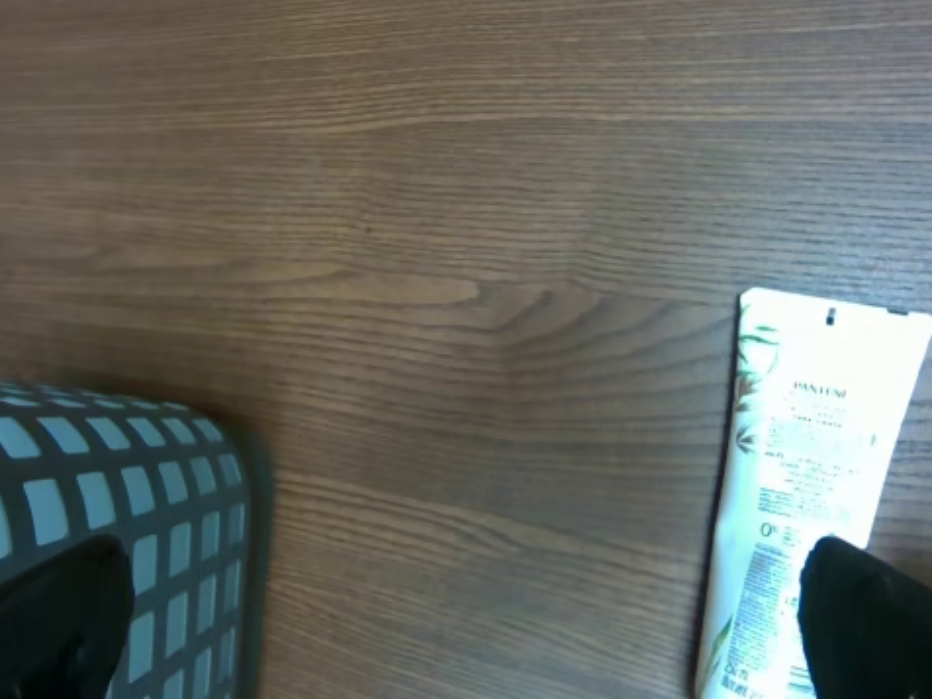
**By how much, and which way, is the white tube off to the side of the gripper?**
right: 16.5 centimeters

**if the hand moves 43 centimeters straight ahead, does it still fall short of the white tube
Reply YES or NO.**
NO

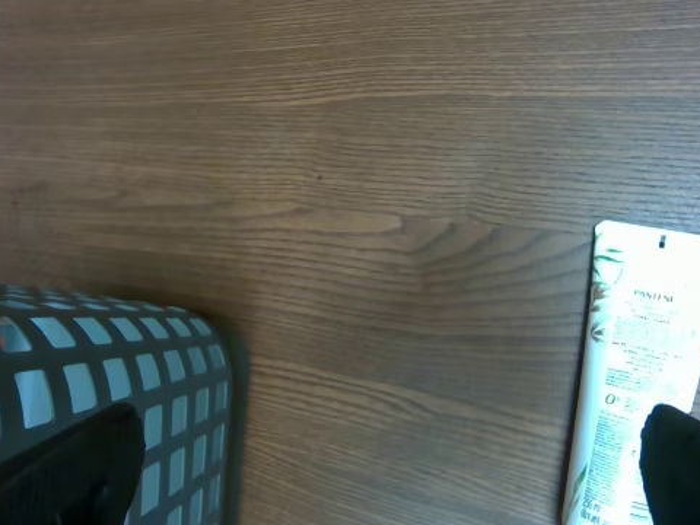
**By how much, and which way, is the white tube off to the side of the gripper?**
right: 16.3 centimeters

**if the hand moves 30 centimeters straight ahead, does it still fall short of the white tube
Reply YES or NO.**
NO

